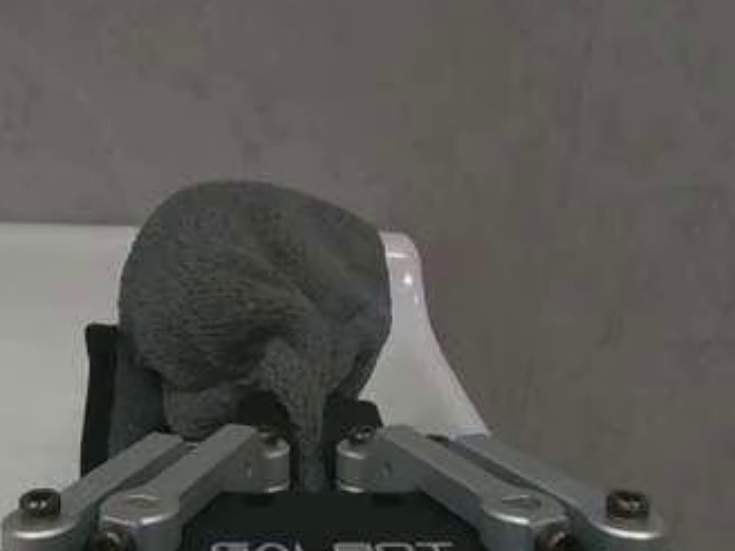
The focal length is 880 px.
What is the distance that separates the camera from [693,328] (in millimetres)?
500

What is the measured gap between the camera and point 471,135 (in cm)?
42.4

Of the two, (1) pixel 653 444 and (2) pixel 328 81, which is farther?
(1) pixel 653 444

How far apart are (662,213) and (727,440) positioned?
155 millimetres

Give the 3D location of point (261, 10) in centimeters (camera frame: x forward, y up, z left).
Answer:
(37.6, 11.7, 4.7)

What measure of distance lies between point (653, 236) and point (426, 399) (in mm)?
183

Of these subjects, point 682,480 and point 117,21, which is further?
point 682,480

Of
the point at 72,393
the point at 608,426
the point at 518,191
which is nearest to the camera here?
the point at 72,393

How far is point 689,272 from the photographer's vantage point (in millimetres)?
485

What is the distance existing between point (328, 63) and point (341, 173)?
0.174ft

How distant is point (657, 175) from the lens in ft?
1.499

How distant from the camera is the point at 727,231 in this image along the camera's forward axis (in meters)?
0.480

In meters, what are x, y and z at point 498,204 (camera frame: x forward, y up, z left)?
(0.443, 0.035, -0.063)

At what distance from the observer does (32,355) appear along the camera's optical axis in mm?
361

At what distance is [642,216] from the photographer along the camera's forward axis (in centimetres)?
46.5

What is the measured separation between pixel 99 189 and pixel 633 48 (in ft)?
0.852

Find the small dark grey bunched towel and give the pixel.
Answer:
(252, 292)

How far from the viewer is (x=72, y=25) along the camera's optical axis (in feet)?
1.177
